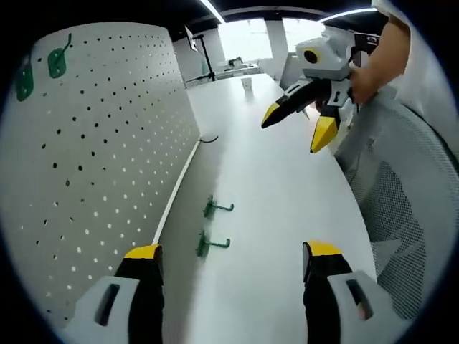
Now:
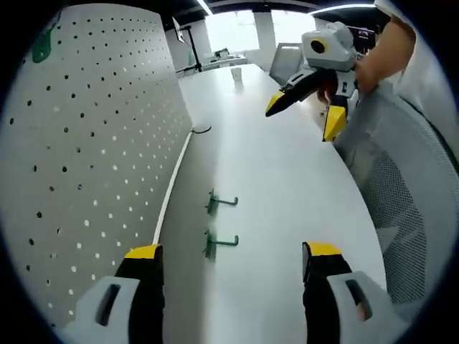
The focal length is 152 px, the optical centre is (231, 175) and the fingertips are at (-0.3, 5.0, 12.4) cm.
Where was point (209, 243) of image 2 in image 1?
[203, 244]
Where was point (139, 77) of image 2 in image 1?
[148, 90]
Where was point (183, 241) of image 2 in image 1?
[180, 241]
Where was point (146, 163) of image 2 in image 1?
[153, 169]
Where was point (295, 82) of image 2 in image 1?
[291, 93]
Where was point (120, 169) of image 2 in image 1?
[127, 172]
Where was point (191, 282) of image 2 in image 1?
[182, 278]
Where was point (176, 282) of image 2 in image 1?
[171, 281]
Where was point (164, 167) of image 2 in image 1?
[170, 173]
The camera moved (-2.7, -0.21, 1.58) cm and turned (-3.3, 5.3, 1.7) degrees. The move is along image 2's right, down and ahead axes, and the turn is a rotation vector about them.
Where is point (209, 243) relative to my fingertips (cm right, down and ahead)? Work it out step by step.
In image 1: (203, 244)
Lens distortion: small
Without the rotation = (203, 244) rotated by (3.3, -5.3, -1.7) degrees = (191, 236)
Parallax in x = 191 - 209 = -18 px
Pixels from centre = 191 - 231 = -40 px
Depth = (focal length · move right - pixels from centre · move ahead) / parallax = (152 · (-2.7) - (-40) · 1.58) / (-18) = (-410.4 - (-63.2)) / (-18) = -347.2 / (-18) = 19.3 cm
Right of the camera ≈ -3.0 cm
Down from the camera ≈ 9.5 cm
Offset = (right, down, depth) - fingertips = (-3.0, 9.5, 19.3) - (-0.3, 5.0, 12.4) = (-2.7, 4.5, 6.9) cm
Between the fingers? no
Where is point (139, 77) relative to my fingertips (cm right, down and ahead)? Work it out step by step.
In image 1: (148, 90)
Lens distortion: too large to triangulate
Estimated depth ≈ 17.7 cm
Right of the camera ≈ -15.1 cm
Down from the camera ≈ -16.0 cm
Offset = (right, down, depth) - fingertips = (-15.1, -16.0, 17.7) - (-0.3, 5.0, 12.4) = (-14.8, -21.0, 5.3) cm
Between the fingers? no
